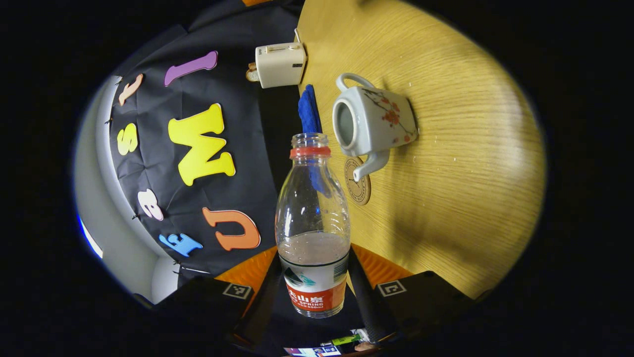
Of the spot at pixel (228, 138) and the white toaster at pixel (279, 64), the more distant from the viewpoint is the spot at pixel (228, 138).
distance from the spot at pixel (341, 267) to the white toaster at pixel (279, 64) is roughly 49.3 cm
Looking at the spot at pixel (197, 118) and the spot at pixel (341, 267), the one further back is the spot at pixel (197, 118).
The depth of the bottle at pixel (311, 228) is 9.2 cm.
